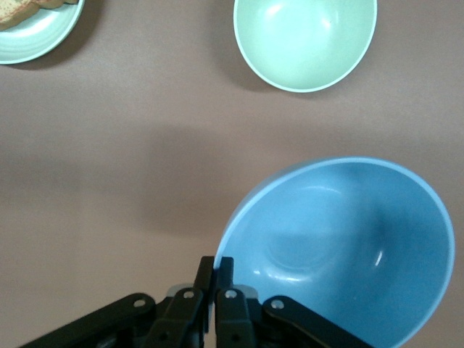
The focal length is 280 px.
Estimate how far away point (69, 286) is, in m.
0.392
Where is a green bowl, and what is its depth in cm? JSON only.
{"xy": [301, 45], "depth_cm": 31.0}
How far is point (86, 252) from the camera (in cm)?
37.8
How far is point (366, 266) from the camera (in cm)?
18.7
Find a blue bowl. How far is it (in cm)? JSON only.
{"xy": [346, 235], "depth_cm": 18.9}
